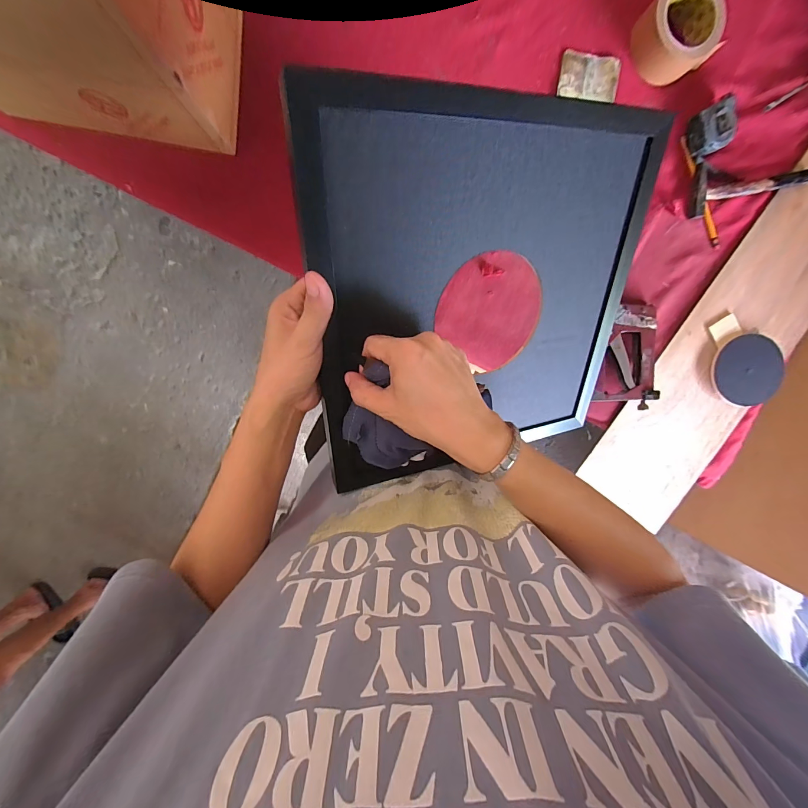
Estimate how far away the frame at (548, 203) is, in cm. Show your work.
Edges: (341, 69), (341, 492)
Physical size ≈ 42.1 cm
Size in the image = 492 - 69 = 423 px
Focal length ≈ 350 px
Distance = focal length * physical size / size in the image = 350 * 42.1 / 423 = 34.8 cm
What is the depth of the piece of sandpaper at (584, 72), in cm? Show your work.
Edges: (559, 71), (618, 81)
Physical size ≈ 8.9 cm
Size in the image = sqrt((618 - 559)^2 + (81 - 71)^2) = 60 px
Distance = focal length * physical size / size in the image = 350 * 8.9 / 60 = 51.9 cm
